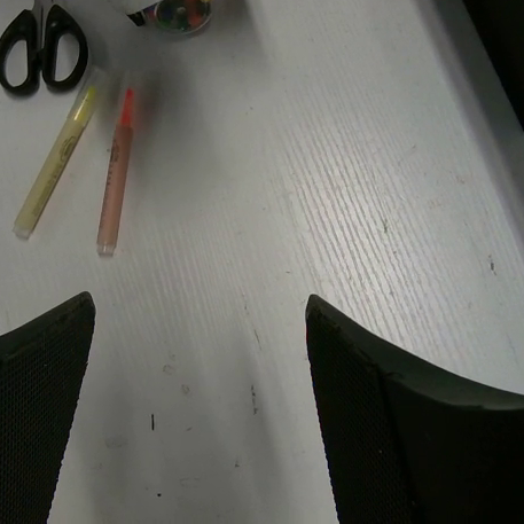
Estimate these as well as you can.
The gripper needs to line up with the scissors near 41,36; what side-to-side move does that take?
11.4 cm left.
How far is the scissors near 41,36 beyond where the jaws currently end, along the gripper axis?
22.5 cm.
